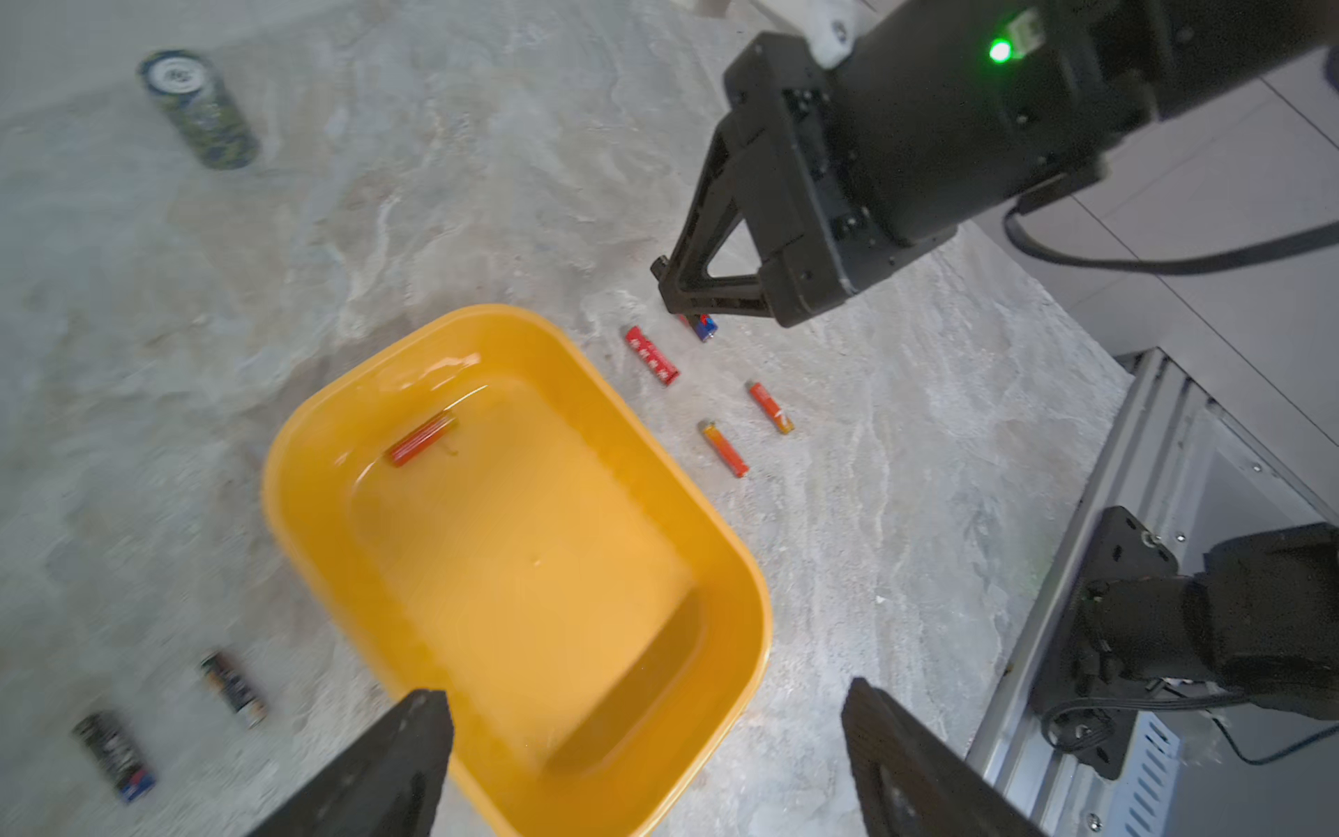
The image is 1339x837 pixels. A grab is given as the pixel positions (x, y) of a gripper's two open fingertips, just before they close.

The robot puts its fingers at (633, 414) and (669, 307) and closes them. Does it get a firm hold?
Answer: No

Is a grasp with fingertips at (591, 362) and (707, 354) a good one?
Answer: No

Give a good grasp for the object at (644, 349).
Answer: [[625, 326], [678, 389]]

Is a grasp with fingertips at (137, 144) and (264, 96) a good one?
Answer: Yes

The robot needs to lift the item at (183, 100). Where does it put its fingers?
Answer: [[159, 141], [259, 112]]

